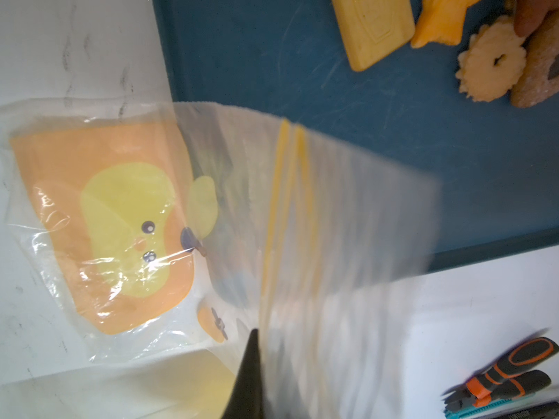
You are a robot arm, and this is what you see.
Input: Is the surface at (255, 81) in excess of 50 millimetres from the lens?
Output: Yes
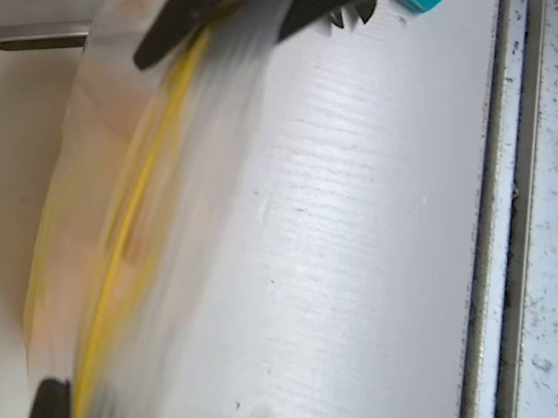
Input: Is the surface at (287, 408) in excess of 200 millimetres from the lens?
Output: Yes
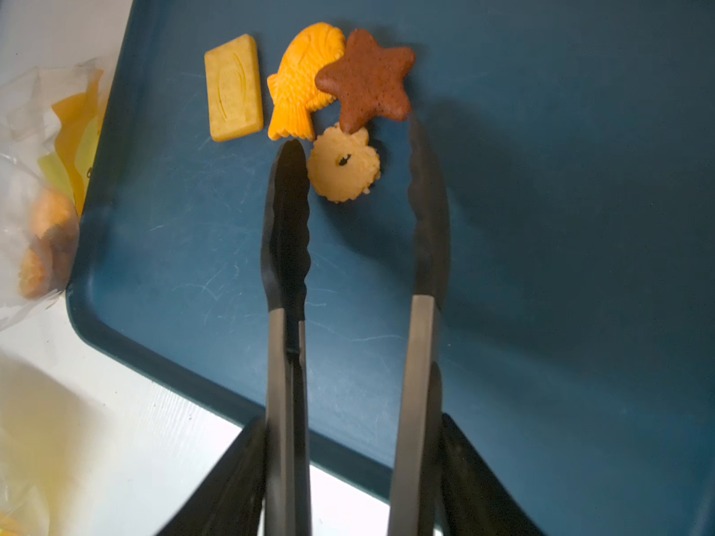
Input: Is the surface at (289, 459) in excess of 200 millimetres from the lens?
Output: No
